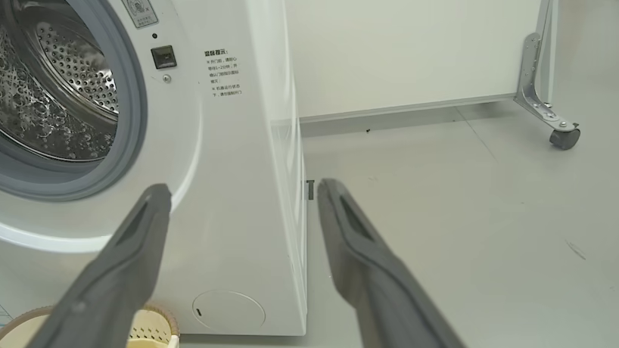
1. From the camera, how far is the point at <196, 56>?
31.4 cm
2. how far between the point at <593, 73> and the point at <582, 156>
49.4 cm
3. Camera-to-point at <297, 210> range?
56.2 cm
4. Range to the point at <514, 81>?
99.9 cm
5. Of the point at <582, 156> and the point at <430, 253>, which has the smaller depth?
The point at <430, 253>
